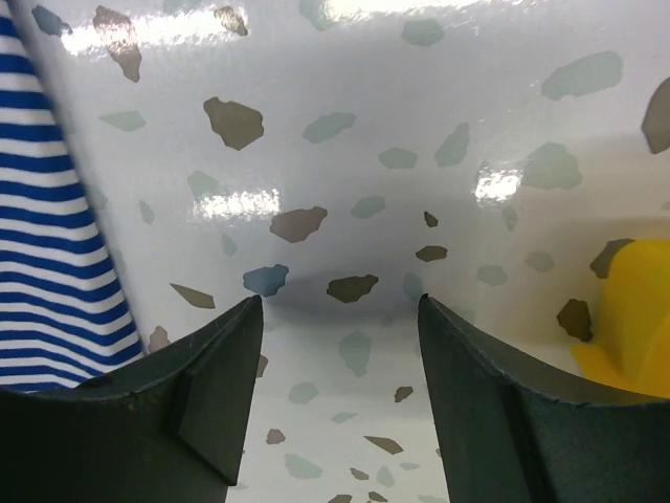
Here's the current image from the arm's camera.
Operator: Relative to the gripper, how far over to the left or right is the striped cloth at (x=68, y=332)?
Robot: 0.115 m to the left
